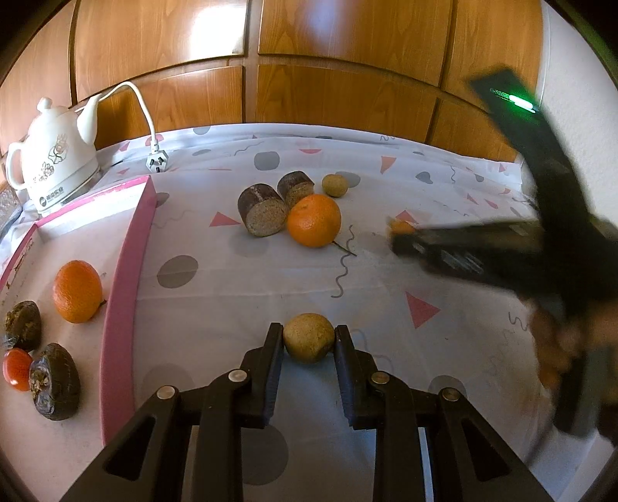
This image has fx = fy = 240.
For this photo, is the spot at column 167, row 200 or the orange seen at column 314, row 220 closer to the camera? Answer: the orange seen at column 314, row 220
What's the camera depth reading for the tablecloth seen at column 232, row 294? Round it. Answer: 14cm
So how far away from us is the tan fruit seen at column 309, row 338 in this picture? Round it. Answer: 10cm
